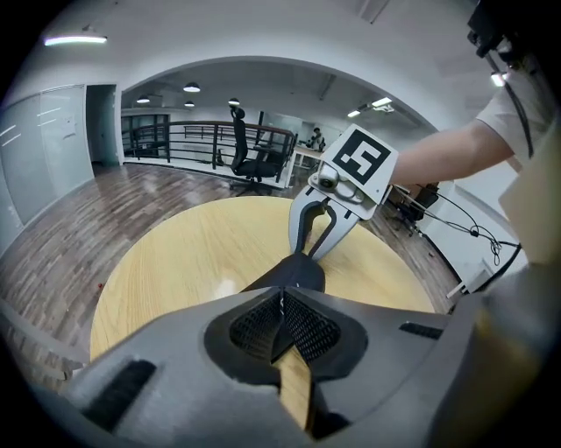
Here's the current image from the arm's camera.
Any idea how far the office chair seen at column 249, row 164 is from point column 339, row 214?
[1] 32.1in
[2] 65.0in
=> [2] 65.0in
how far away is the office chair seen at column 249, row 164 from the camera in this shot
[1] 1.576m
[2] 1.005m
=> [1] 1.576m
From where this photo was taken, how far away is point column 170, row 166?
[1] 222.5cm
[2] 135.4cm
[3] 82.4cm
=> [1] 222.5cm
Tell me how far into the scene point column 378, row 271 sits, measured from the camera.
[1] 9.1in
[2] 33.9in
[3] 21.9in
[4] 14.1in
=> [1] 9.1in
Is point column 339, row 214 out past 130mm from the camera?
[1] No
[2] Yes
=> [2] Yes
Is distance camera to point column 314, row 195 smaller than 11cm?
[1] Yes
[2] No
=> [2] No
